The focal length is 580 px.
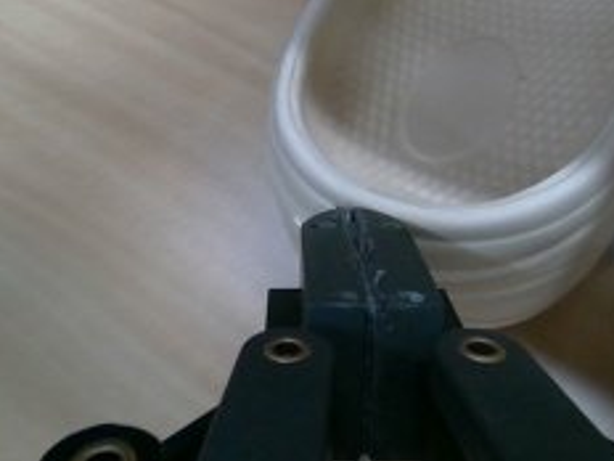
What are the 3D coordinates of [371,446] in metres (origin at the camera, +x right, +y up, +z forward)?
(0.009, -0.030, 0.081)

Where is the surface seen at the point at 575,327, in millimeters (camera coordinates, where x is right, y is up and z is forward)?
(68, -24, 146)

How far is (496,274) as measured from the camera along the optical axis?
0.376ft

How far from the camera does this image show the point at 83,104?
0.223 meters

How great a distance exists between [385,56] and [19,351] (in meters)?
0.140

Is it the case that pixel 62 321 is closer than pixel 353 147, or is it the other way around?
pixel 353 147

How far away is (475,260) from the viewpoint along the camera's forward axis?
0.110 m

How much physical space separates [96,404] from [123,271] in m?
0.041

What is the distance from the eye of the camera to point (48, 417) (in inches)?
6.48

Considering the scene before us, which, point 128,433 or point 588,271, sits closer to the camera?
point 128,433

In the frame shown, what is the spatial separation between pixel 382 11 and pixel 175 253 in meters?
0.094

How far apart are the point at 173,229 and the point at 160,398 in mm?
54

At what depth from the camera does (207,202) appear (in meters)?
0.188

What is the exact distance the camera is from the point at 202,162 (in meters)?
0.196

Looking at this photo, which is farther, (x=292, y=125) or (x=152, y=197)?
(x=152, y=197)

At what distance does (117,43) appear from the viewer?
9.29 inches

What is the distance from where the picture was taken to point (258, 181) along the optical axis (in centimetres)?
18.8

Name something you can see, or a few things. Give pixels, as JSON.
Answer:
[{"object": "cream clog", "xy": [498, 109]}]
